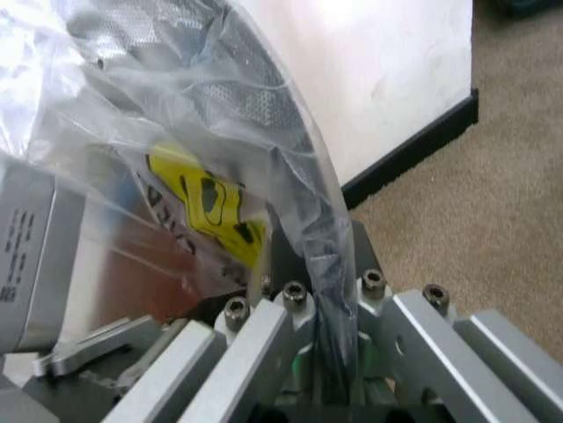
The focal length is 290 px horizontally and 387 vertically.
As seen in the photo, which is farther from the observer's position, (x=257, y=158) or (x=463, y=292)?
(x=463, y=292)

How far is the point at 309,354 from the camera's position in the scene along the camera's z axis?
0.09 m

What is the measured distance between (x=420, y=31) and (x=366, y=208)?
24.2 centimetres

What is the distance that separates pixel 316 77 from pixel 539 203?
36.5 centimetres

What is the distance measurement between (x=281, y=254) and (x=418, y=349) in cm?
5.1

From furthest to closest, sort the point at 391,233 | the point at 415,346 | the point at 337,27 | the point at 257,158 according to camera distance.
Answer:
the point at 391,233 > the point at 337,27 > the point at 257,158 > the point at 415,346

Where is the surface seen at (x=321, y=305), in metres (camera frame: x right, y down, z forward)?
(0.014, 0.022, 0.093)

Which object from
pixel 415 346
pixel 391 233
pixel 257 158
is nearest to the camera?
pixel 415 346

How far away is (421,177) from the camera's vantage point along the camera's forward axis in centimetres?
54.0

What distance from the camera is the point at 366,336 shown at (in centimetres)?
8.9

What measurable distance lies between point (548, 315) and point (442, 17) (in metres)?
0.35

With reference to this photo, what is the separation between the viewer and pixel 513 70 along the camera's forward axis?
57.4 cm

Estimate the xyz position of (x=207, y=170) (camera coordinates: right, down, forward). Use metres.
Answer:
(-0.034, -0.016, 0.136)

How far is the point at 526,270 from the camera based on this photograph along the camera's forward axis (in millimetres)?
389

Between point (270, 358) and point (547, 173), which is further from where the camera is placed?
point (547, 173)

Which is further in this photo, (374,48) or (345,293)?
(374,48)

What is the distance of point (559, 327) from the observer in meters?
0.34

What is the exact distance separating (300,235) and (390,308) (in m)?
0.04

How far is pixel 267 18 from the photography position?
38.4 cm

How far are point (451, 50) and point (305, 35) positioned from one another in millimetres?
267

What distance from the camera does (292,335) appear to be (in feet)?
0.28

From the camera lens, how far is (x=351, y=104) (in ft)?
1.55

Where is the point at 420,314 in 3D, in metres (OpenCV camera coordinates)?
(0.037, 0.019, 0.074)
